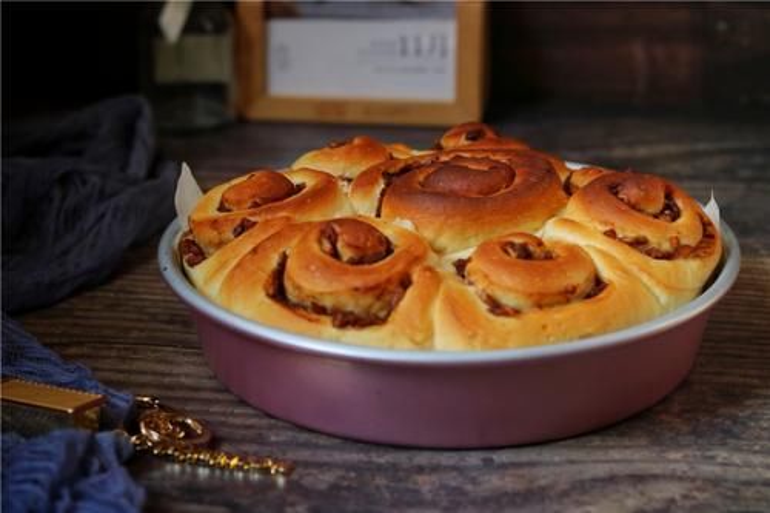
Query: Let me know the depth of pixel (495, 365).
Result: 56.4 cm.
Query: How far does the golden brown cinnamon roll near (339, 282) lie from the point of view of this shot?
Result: 58.3 cm.
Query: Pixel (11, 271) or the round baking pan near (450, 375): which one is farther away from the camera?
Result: Pixel (11, 271).
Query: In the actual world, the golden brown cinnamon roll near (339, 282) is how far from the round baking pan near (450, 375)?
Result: 5.4 cm.
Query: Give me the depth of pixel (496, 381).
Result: 57.3 cm.
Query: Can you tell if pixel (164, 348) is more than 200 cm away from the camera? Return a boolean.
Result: False
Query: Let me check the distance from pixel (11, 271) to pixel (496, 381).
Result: 28.7 cm.
